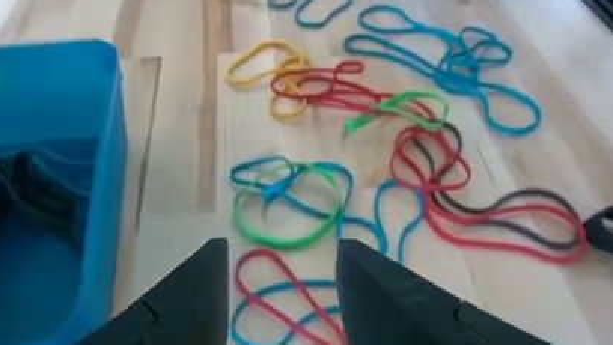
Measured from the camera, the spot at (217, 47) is 38cm away.
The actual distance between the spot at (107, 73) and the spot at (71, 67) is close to 2cm.
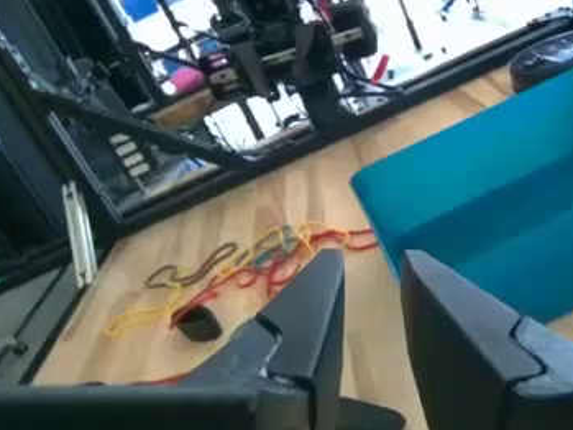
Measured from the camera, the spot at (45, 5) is 278cm away.
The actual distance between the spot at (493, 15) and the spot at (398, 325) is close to 366cm.
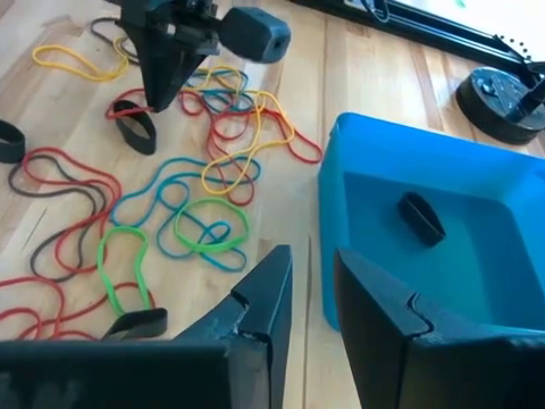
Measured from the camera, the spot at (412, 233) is 36cm away.
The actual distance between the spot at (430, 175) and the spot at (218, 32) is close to 26cm.
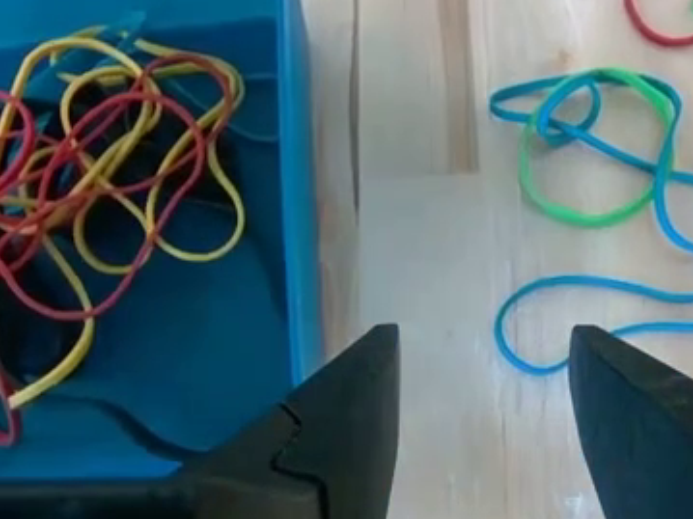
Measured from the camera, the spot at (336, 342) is 21cm away.
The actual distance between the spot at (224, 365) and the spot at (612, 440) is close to 15cm.
